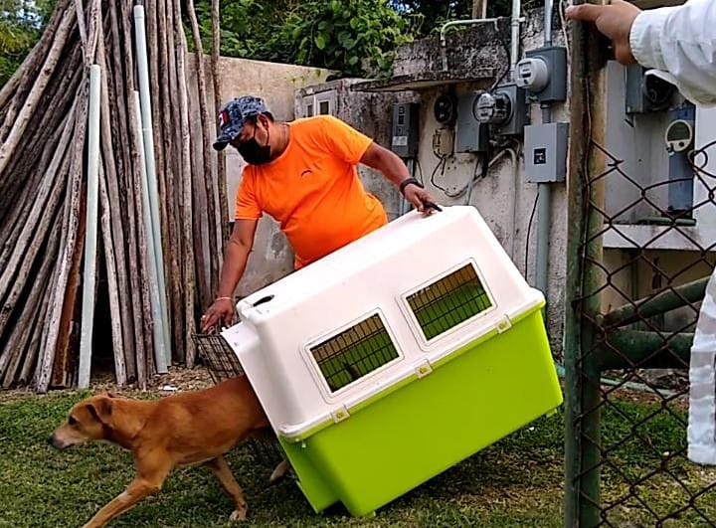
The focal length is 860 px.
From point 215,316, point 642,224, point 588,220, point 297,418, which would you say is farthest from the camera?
point 642,224

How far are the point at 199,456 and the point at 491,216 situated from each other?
136 inches

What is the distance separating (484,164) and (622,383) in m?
4.51

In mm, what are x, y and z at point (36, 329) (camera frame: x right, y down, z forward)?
(-1953, 398, 5238)

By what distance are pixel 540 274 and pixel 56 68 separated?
3422 mm

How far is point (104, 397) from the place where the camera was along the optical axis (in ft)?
10.2

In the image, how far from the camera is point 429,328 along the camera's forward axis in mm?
2863

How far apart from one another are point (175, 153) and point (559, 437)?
3.21 metres

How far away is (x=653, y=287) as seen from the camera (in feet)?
17.1

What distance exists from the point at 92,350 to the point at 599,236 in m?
4.79

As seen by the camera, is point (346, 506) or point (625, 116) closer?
point (346, 506)

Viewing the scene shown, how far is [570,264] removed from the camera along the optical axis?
4.89ft

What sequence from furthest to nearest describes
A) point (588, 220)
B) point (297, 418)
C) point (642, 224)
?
point (642, 224), point (297, 418), point (588, 220)

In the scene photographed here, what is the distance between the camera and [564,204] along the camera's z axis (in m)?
5.46

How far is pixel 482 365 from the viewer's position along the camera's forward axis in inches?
116

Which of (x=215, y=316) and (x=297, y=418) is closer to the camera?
(x=297, y=418)

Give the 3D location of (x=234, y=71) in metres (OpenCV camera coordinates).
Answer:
(-0.97, -1.52, 6.79)

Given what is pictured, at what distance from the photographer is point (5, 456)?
153 inches

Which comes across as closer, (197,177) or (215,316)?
(215,316)

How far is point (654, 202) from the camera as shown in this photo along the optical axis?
5352 mm

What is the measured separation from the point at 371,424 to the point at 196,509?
2.89 feet

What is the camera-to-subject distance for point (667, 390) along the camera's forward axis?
472cm

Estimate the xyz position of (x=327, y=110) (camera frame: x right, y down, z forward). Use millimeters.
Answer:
(-239, -1209, 6812)
